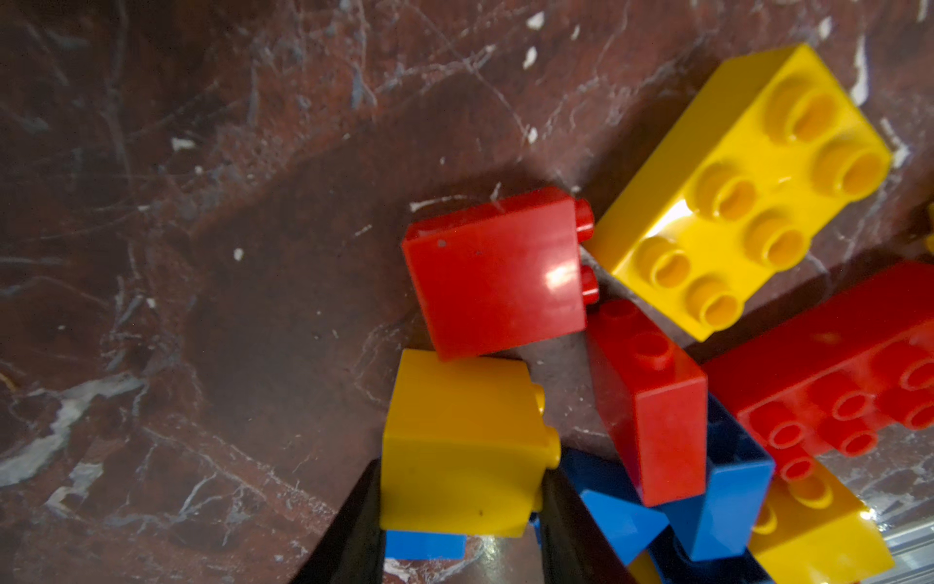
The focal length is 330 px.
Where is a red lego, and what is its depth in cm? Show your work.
Location: (501, 278)
Opposite edges: (418, 298), (579, 254)
Apparent span = √((579 − 418)² + (298 − 254)²) = 167 px
Actual span ≈ 3.8 cm
Distance = focal length × actual span ÷ apparent span = 330 × 3.8 ÷ 167 = 7.5 cm
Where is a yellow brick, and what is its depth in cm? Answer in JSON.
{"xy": [770, 153], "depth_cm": 6.3}
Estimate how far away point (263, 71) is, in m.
0.071
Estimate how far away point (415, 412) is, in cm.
8.1
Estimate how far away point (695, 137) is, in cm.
6.8
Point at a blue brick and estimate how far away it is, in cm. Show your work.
Location: (711, 520)
Opposite edges: (688, 555), (746, 432)
Apparent span = √((746 − 688)² + (555 − 432)²) = 136 px
Actual span ≈ 4.0 cm
Distance = focal length × actual span ÷ apparent span = 330 × 4.0 ÷ 136 = 9.7 cm
